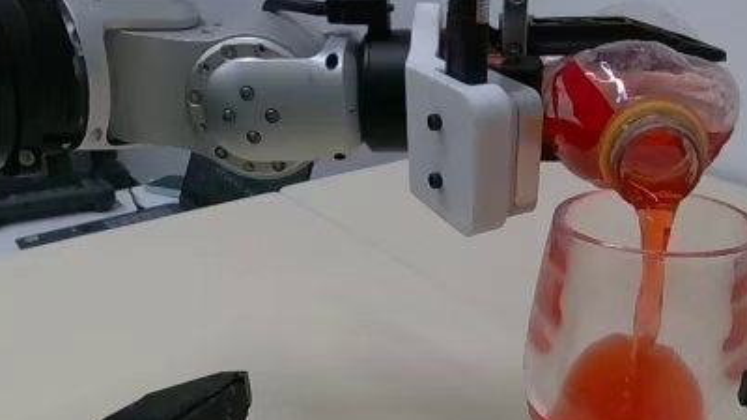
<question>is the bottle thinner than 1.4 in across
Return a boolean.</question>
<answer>false</answer>
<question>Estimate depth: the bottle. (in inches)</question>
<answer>8.5 in</answer>
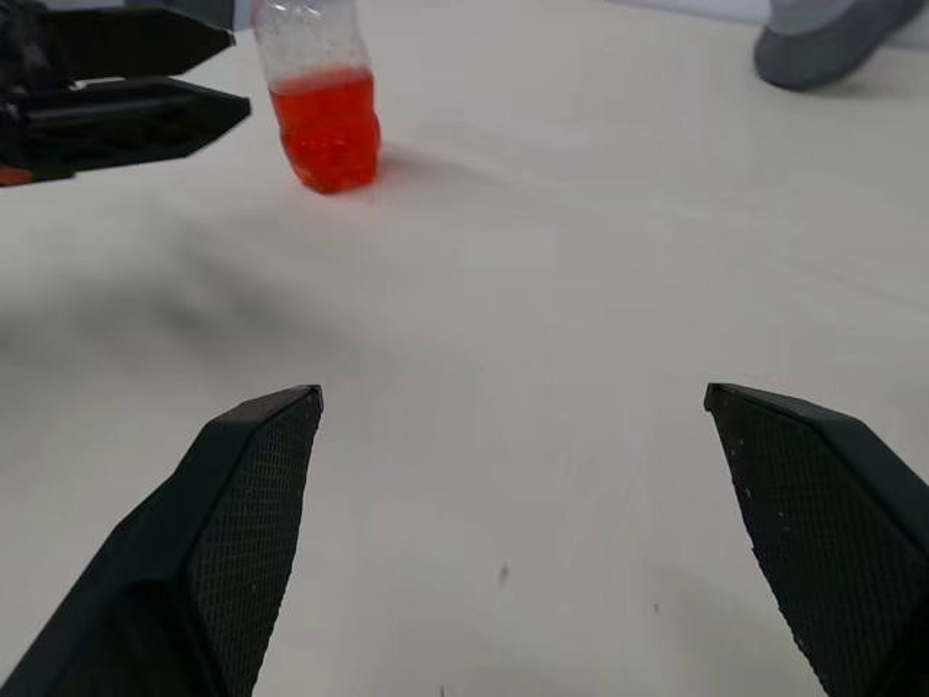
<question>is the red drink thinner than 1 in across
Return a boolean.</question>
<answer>false</answer>
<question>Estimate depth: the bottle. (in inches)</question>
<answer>12.5 in</answer>
